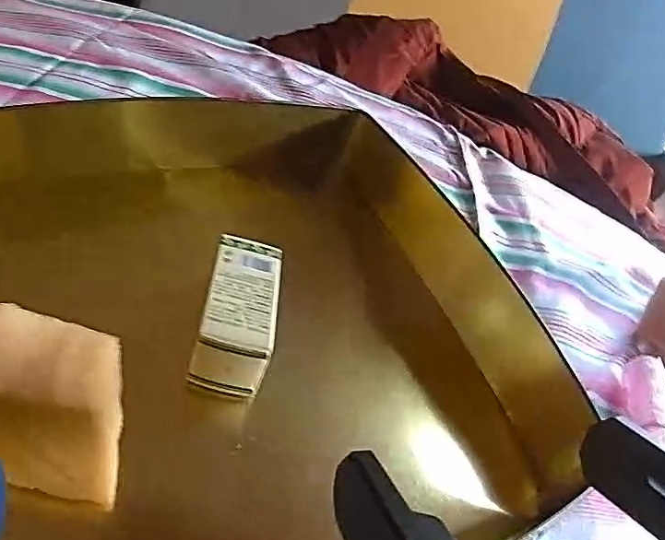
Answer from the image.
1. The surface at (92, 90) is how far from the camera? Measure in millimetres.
391 mm
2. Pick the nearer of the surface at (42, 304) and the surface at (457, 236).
the surface at (42, 304)
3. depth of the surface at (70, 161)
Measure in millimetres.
301 mm
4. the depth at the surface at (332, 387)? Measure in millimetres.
272 mm
